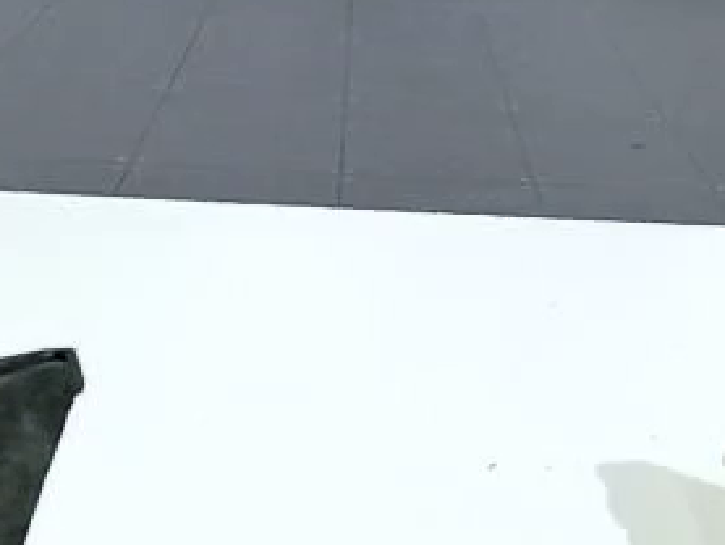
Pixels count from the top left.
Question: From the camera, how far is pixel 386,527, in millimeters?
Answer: Approximately 249 millimeters.

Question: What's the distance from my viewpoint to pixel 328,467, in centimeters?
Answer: Pixel 328,467 sits about 27.1 centimeters away.

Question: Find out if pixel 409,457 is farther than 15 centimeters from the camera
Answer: yes

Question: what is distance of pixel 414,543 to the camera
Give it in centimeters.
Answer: That's 24.4 centimeters.

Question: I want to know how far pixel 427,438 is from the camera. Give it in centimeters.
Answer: Pixel 427,438 sits about 28.1 centimeters away.

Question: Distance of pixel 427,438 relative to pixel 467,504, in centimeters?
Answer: Around 3.2 centimeters.

